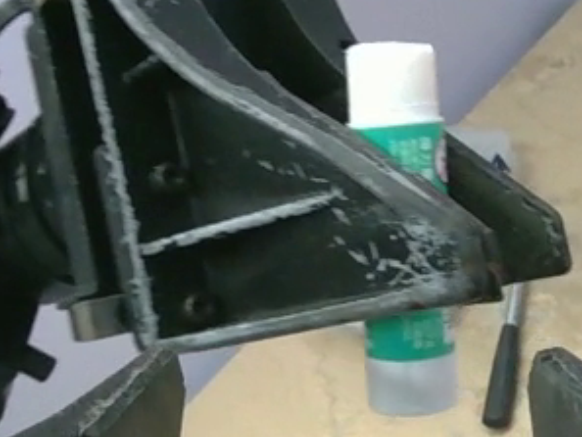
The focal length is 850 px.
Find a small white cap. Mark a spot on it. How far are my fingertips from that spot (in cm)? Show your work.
Where the fingertips would meet: at (353, 427), depth ≈ 14.8 cm
Small white cap: at (392, 67), depth ≈ 16.5 cm
Ahead = object depth - fingertip depth = 16.5 - 14.8 = 1.7 cm
Right of the fingertips ≈ 0.7 cm
Down from the fingertips ≈ -6.7 cm
Distance = √(ahead² + right² + down²) = √(1.7² + 0.7² + (-6.7)²) = 6.9 cm
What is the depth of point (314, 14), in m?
0.212
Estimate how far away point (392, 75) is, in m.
0.165
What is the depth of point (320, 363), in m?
0.738
